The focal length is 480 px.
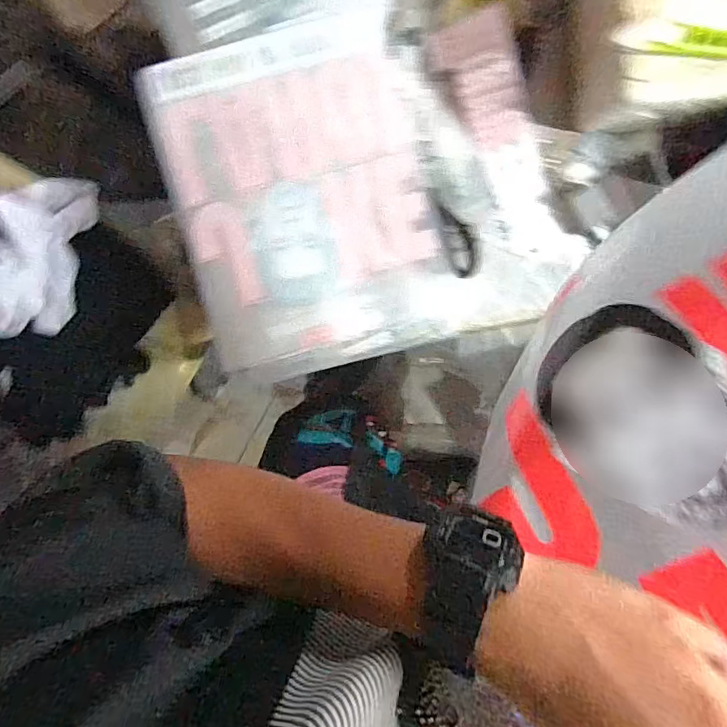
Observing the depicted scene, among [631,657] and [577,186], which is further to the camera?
[577,186]

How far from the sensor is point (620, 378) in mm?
304

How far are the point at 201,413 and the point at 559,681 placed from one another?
123.3 centimetres

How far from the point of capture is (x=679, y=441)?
11.26 inches

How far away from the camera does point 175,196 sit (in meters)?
0.536

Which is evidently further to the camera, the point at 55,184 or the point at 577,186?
the point at 55,184

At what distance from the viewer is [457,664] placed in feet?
0.736

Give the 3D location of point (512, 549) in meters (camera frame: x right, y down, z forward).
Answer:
(0.066, 0.079, 0.235)

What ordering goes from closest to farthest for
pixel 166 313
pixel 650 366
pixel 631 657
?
pixel 631 657 → pixel 650 366 → pixel 166 313

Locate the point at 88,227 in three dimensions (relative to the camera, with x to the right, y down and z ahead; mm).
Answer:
(-467, -237, 771)

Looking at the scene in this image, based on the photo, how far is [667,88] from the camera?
444 millimetres

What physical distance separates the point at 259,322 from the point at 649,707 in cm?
46.3

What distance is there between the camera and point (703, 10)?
427 millimetres

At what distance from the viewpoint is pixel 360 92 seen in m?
0.525

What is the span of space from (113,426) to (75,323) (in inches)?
8.67

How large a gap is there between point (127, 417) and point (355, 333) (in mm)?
576

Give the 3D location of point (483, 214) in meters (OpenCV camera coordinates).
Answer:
(0.143, -0.184, 0.561)

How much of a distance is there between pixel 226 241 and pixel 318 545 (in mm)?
391

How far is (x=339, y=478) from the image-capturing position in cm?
52.7

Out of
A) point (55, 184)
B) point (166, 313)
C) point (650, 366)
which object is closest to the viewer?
point (650, 366)

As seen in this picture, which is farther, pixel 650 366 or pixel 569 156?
pixel 569 156

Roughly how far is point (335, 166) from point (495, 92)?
201 millimetres

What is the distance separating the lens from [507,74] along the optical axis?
1.649ft
